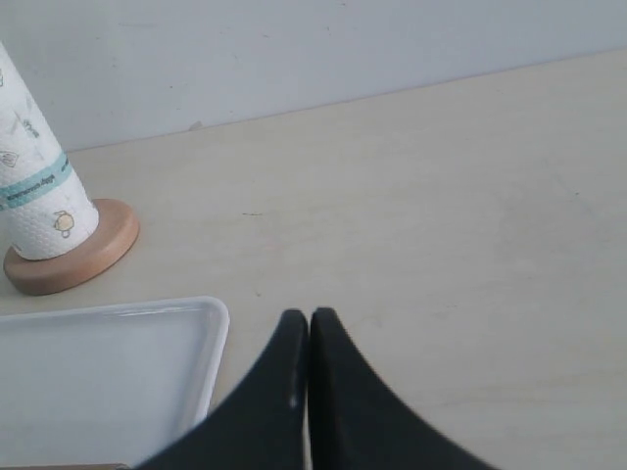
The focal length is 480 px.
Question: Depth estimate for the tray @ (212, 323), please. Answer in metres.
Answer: Close to 0.379 m.

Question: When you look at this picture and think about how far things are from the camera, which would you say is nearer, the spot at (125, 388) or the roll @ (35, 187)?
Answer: It looks like the spot at (125, 388) is nearer.

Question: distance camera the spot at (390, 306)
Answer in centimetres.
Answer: I'd estimate 35.6 cm.

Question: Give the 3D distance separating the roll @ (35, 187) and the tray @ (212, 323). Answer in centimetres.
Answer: It comes to 20.3 cm.

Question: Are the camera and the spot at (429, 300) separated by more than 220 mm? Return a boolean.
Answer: true

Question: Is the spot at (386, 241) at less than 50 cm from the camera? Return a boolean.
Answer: true

